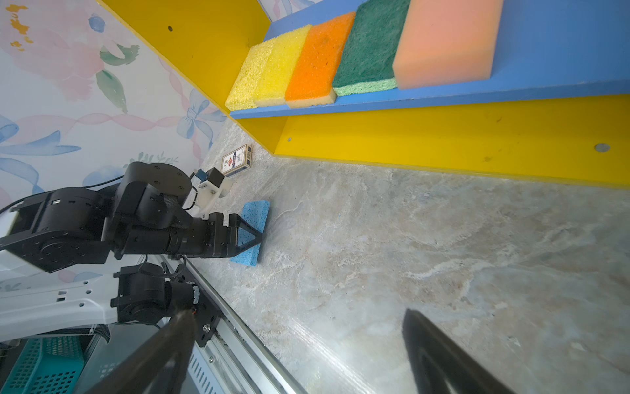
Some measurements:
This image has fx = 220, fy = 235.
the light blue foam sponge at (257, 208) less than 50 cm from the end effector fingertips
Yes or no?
Yes.
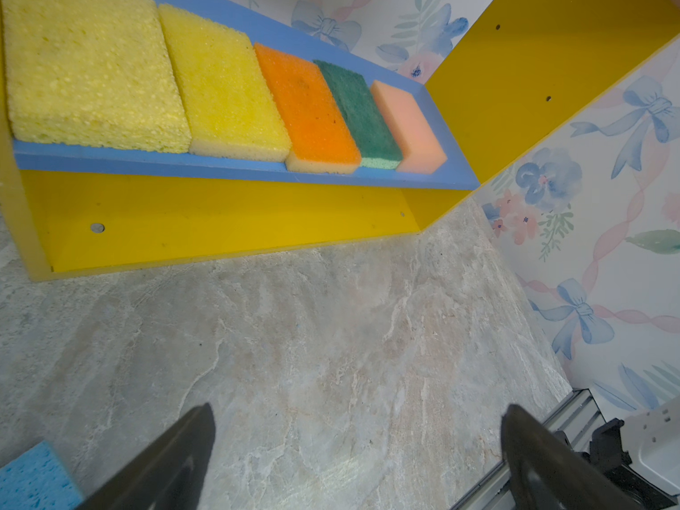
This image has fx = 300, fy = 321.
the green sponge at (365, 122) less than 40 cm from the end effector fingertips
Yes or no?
Yes.
